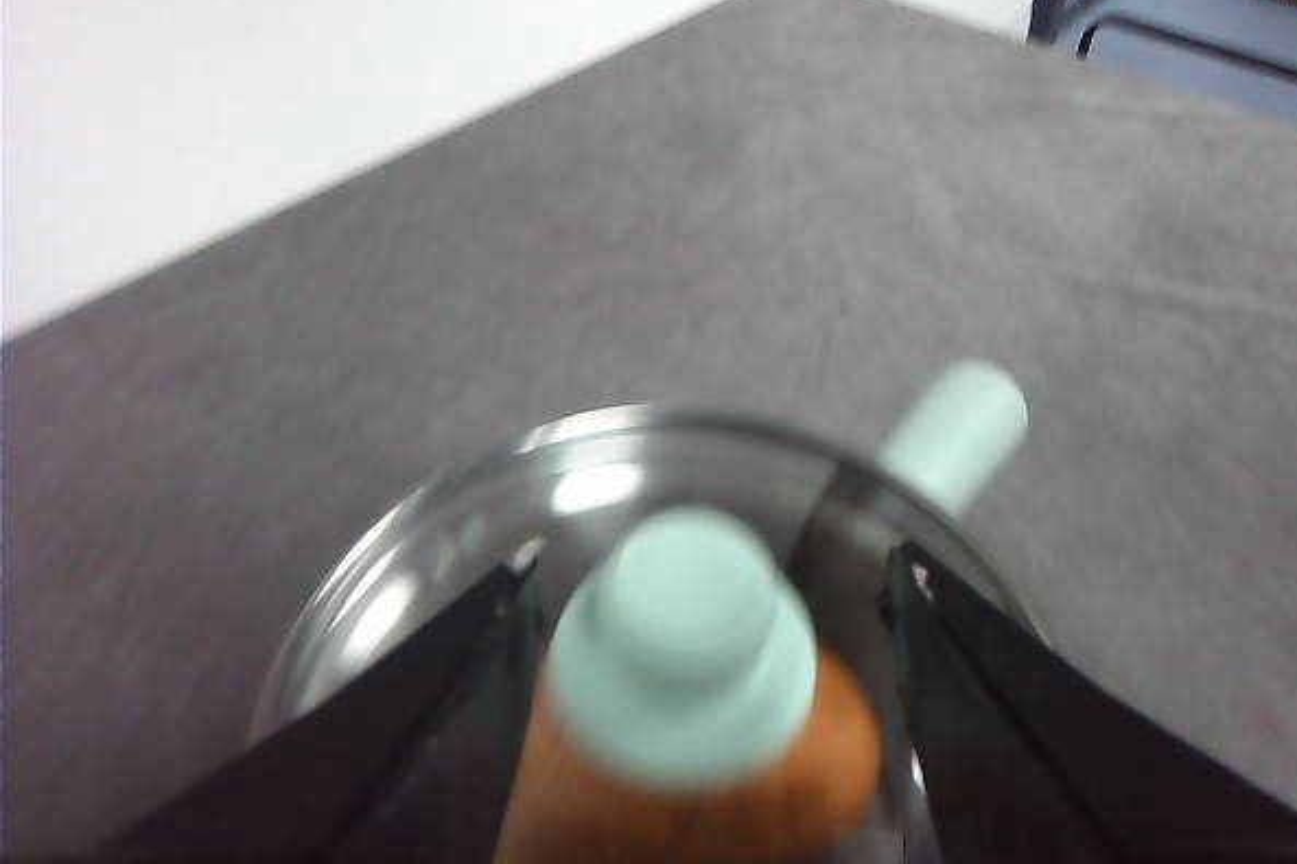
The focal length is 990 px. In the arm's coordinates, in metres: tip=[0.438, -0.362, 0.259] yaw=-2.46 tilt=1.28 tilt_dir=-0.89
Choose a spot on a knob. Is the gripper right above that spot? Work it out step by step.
Knob: at (681, 657)
Where the gripper would land: (720, 782)
Gap right in the image ~ -0.006 m
Gap up in the image ~ 0.010 m
Image right, in the arm's axes = (cos(yaw), sin(yaw)) = (cos(-2.46), sin(-2.46)) = (-0.777, -0.630)
Image up, in the arm's axes = (-sin(yaw), cos(yaw)) = (0.630, -0.777)
Move = gap right * image right + gap up * image up = -0.006 * (-0.777, -0.630) + 0.010 * (0.630, -0.777) = (0.011, -0.004) m
Target = tip + move = (0.438, -0.362) + (0.011, -0.004) = (0.449, -0.366) m
Length of the move = sqrt(0.011**2 + (-0.004)**2) = 0.012 m
Lined up (within 0.02 m)? 0.012 < 0.02, so yes
